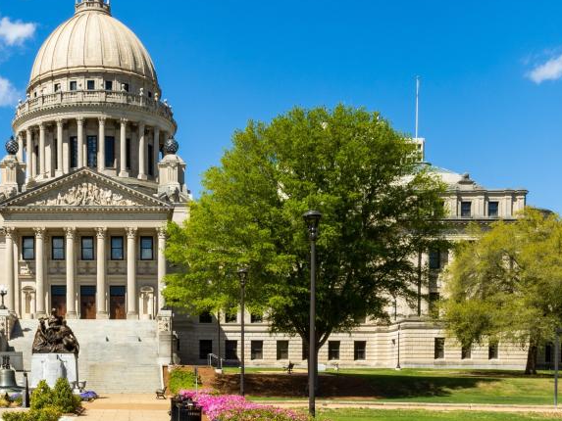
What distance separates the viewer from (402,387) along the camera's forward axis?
4266 cm

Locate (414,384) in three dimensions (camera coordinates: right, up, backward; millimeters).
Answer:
(8707, -11381, -43946)

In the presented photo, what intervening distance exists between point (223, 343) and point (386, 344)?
16600 millimetres

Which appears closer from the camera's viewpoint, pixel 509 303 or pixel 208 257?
pixel 208 257

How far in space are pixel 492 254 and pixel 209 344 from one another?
99.9ft

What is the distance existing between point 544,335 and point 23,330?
1643 inches

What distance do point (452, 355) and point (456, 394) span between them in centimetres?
2612

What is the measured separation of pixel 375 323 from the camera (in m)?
66.0

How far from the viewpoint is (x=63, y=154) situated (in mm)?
79734

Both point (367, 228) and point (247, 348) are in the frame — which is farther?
point (247, 348)

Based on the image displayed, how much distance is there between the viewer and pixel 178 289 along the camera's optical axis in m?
41.1

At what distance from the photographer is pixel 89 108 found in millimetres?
79156

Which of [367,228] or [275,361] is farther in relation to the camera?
[275,361]

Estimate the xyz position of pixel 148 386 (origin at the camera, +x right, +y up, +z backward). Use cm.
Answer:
(-858, -1140, -4342)

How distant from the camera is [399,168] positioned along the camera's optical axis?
40999mm

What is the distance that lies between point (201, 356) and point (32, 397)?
43.9m

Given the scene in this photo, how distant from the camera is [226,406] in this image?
22942 mm

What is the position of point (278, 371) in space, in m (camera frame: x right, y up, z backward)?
(-0.27, -14.09, -58.62)

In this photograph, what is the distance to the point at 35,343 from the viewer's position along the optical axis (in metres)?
36.7

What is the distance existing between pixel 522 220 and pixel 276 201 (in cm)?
2513

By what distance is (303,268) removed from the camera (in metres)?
38.4

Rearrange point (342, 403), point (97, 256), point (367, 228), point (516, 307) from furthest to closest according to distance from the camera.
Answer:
point (97, 256), point (516, 307), point (367, 228), point (342, 403)

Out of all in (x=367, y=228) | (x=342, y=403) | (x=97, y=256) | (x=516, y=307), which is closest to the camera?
(x=342, y=403)
